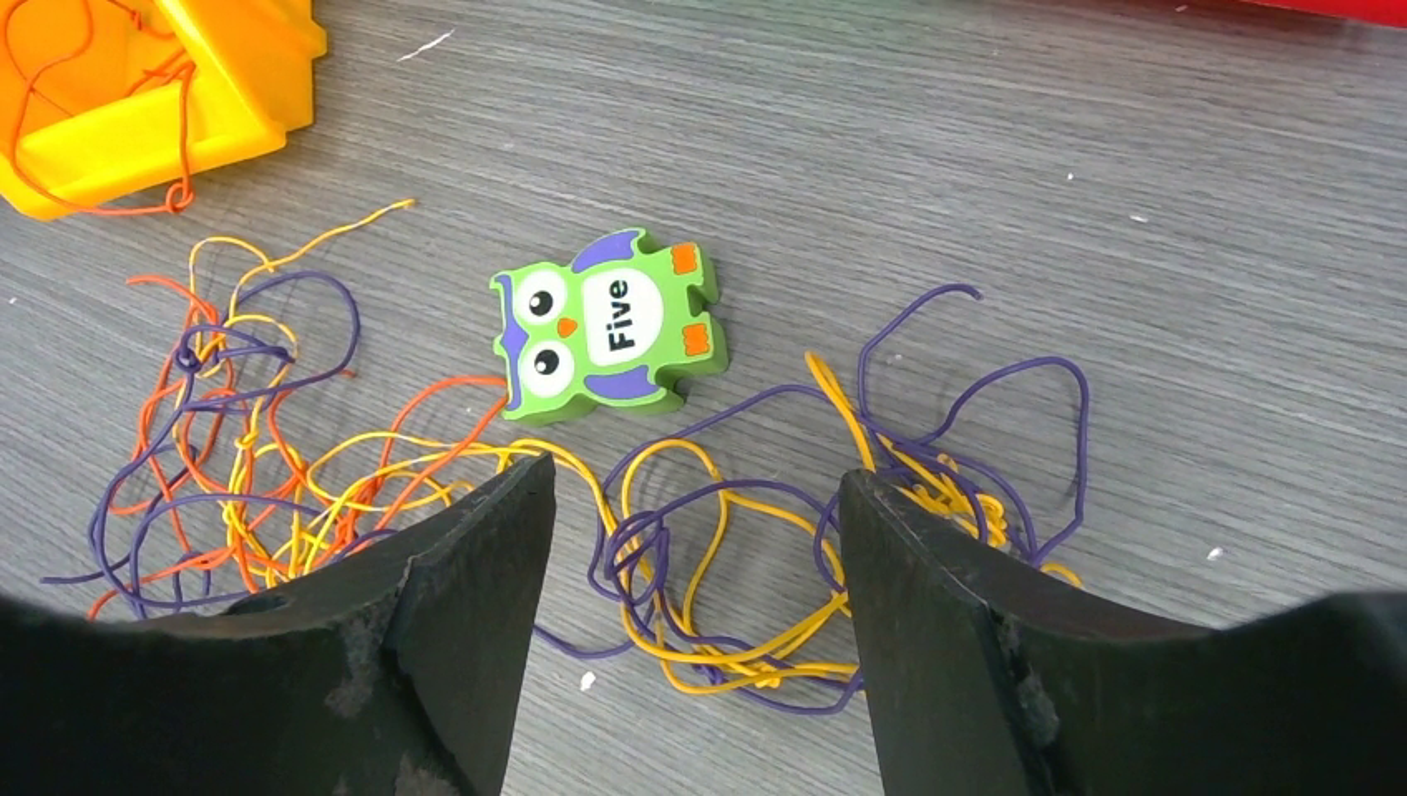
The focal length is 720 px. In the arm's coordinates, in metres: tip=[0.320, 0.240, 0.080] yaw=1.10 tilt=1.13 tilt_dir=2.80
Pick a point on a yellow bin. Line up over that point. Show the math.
Yellow bin: at (95, 150)
Where the gripper would land: (758, 507)
Offset right in the picture ≈ -0.233 m
Offset up in the picture ≈ 0.130 m
Picture right, in the arm's axes = (cos(yaw), sin(yaw)) = (cos(1.10), sin(1.10)) = (0.454, 0.891)
Picture up, in the arm's axes = (-sin(yaw), cos(yaw)) = (-0.891, 0.454)
Move = offset right · picture right + offset up · picture up = -0.233 · (0.454, 0.891) + 0.130 · (-0.891, 0.454) = (-0.222, -0.149) m
New position = tip + move = (0.320, 0.240) + (-0.222, -0.149) = (0.098, 0.091) m
Distance to move = √((-0.222)² + (-0.149)²) = 0.267 m
Lined up already (within 0.02 m)? 0.267 ≥ 0.02, so no
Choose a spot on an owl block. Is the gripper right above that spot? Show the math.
Owl block: at (613, 332)
Where the gripper would land: (758, 507)
Offset right in the picture ≈ -0.039 m
Offset up in the picture ≈ 0.051 m
Picture right, in the arm's axes = (cos(yaw), sin(yaw)) = (cos(1.10), sin(1.10)) = (0.454, 0.891)
Picture up, in the arm's axes = (-sin(yaw), cos(yaw)) = (-0.891, 0.454)
Move = offset right · picture right + offset up · picture up = -0.039 · (0.454, 0.891) + 0.051 · (-0.891, 0.454) = (-0.063, -0.012) m
New position = tip + move = (0.320, 0.240) + (-0.063, -0.012) = (0.257, 0.228) m
Distance to move = √((-0.063)² + (-0.012)²) = 0.064 m
Lined up (within 0.02 m)? 0.064 ≥ 0.02, so no
